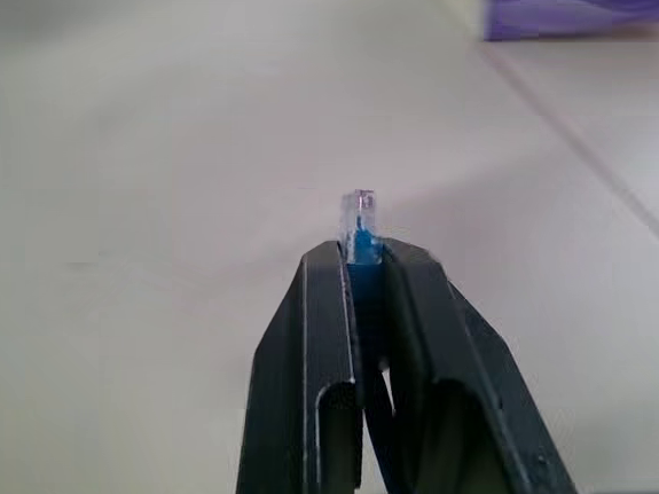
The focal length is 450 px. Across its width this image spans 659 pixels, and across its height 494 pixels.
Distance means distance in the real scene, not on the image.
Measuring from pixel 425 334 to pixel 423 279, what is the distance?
12 millimetres

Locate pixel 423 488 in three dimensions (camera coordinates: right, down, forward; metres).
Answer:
(0.014, 0.035, 0.066)

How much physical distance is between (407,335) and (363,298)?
18 millimetres

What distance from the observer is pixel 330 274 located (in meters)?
0.078

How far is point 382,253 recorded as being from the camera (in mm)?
87

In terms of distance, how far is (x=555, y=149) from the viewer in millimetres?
185

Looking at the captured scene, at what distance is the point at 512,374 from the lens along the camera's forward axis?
63 mm

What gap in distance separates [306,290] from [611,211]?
146mm

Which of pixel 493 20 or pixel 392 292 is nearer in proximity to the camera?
pixel 392 292

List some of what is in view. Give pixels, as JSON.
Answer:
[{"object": "blue Ethernet cable", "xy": [358, 216]}]

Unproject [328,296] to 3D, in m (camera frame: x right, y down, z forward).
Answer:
(0.000, 0.008, 0.073)

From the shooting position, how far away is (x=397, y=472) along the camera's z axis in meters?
0.069

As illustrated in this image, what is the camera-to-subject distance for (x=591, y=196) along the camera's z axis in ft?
0.567

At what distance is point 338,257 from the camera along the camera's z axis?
8.4 centimetres

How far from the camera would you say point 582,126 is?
191 mm

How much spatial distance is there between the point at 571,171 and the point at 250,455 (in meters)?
0.170
